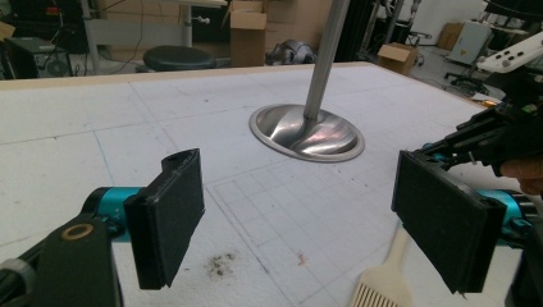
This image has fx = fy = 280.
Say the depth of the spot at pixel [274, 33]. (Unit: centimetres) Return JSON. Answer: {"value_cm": 284.1}
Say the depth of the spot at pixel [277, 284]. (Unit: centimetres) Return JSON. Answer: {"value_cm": 17.6}
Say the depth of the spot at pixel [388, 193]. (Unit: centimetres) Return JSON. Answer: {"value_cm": 27.3}
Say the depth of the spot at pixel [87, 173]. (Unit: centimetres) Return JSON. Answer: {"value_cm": 23.5}
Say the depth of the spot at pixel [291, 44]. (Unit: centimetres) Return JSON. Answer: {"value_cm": 259.8}
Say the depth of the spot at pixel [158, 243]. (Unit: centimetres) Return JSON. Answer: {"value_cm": 6.8}
